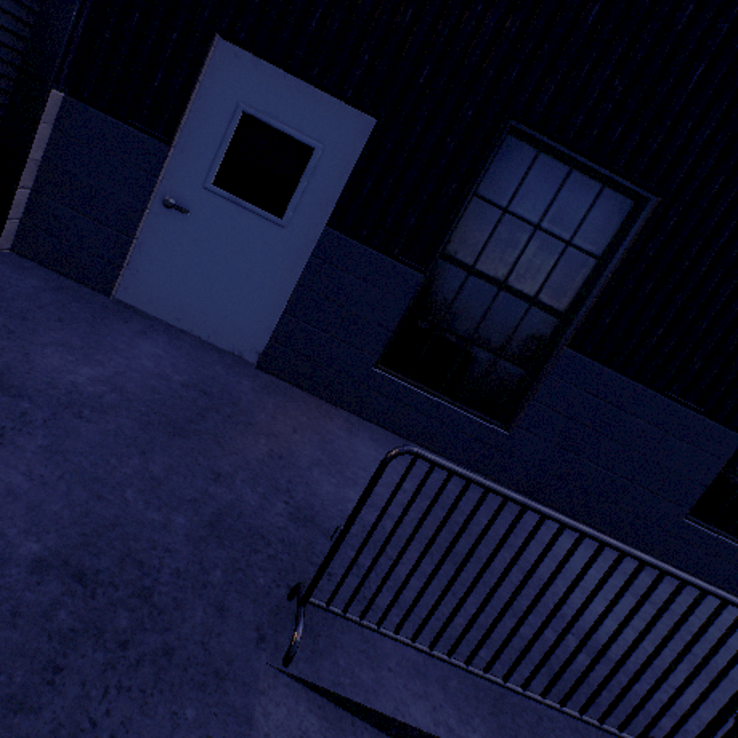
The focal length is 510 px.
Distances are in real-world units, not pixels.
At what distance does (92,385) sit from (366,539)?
6.81ft

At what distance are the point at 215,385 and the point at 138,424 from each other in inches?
41.5

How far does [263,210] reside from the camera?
14.6 ft

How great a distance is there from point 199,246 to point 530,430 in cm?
362

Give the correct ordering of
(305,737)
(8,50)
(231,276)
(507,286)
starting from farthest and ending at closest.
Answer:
(507,286) > (231,276) > (8,50) > (305,737)

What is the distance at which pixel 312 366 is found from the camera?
4880 millimetres

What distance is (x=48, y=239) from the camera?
169 inches

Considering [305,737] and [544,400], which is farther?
[544,400]

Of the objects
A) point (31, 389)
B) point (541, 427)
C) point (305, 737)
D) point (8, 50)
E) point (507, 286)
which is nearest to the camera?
point (305, 737)

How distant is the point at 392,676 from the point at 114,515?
144 cm

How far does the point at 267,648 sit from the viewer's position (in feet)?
7.15

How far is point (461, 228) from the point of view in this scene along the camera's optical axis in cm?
472

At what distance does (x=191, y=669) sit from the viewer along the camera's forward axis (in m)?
1.92

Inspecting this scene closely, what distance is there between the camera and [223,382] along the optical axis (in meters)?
4.20

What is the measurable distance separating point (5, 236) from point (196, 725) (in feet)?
14.0

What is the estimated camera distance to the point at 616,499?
557 centimetres

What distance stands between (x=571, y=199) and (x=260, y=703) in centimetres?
448

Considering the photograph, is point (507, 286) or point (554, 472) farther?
point (554, 472)

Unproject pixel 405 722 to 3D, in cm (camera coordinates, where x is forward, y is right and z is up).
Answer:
(226, 13, -142)

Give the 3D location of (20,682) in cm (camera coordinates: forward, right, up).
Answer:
(156, -108, -96)

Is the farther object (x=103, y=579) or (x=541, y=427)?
(x=541, y=427)

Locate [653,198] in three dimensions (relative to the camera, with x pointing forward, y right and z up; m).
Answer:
(4.69, 2.47, 1.53)

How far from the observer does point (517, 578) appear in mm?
3866
